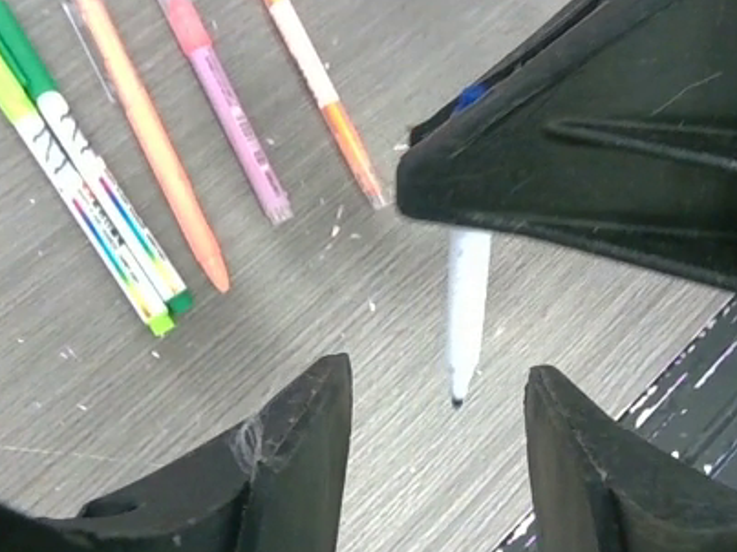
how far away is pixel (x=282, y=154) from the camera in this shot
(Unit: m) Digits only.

0.325

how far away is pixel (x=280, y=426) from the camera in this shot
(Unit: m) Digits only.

0.105

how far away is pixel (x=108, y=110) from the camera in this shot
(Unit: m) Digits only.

0.310

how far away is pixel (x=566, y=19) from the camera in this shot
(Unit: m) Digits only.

0.138

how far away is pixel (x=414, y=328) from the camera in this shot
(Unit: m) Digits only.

0.335

